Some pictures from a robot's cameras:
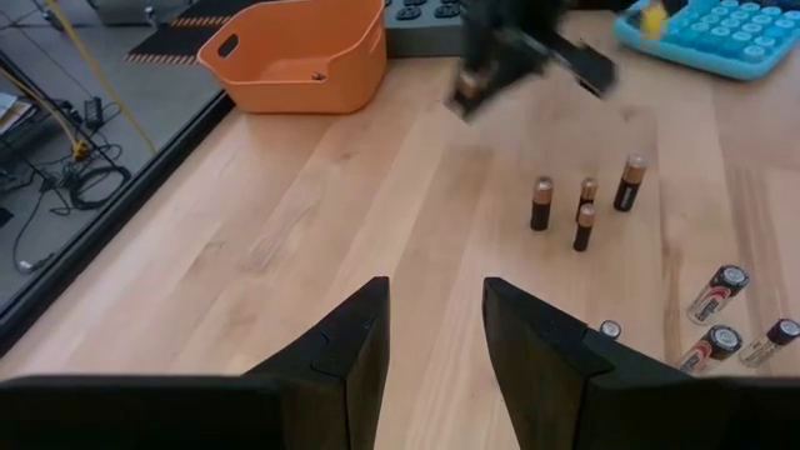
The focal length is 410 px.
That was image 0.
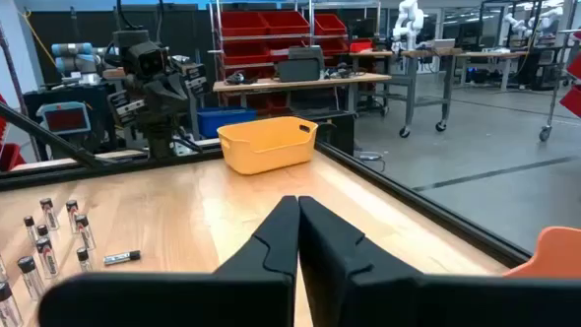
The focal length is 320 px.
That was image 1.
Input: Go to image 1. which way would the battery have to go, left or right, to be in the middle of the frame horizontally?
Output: right
